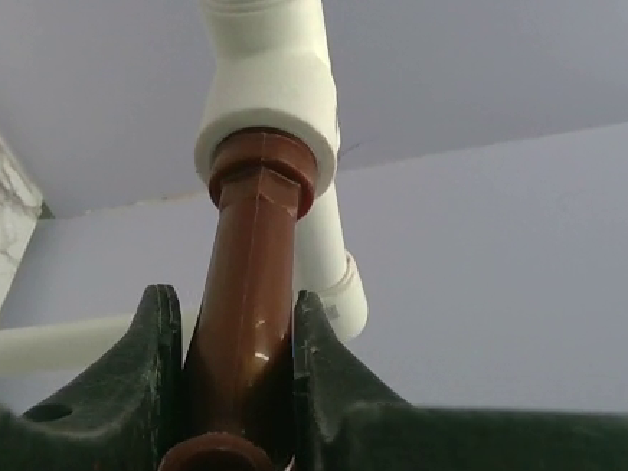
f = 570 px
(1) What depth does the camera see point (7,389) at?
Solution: 22.9 inches.
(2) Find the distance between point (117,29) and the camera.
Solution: 22.6 inches.
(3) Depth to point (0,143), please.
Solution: 25.4 inches.
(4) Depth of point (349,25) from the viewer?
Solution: 23.3 inches.
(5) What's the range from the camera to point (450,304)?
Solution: 22.7 inches.
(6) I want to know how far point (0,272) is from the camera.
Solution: 24.1 inches.
